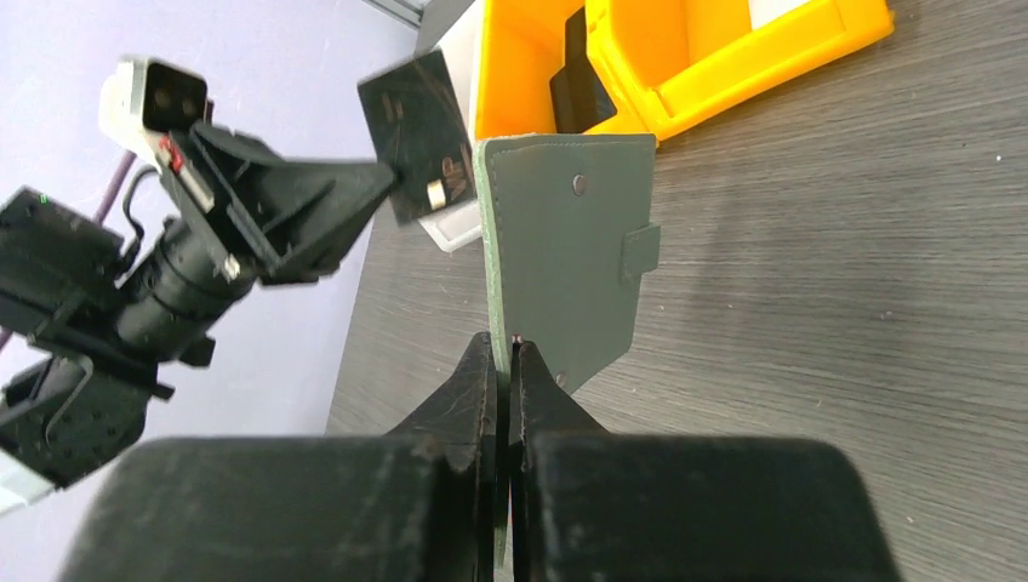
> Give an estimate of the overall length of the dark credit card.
3.1in
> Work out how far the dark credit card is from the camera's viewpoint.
10.9in
